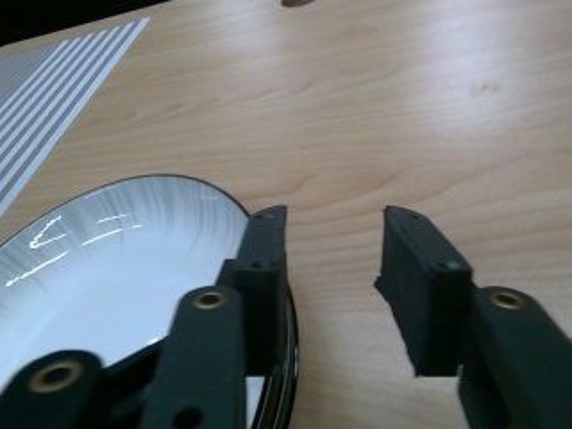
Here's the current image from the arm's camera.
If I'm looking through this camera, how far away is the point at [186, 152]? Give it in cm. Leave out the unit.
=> 29.0
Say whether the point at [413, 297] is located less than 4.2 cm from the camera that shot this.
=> No
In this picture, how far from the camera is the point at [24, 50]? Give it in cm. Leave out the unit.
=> 59.0
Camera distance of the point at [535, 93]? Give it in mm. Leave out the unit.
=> 215
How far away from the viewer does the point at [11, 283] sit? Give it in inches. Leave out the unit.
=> 8.0
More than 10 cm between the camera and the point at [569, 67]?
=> Yes
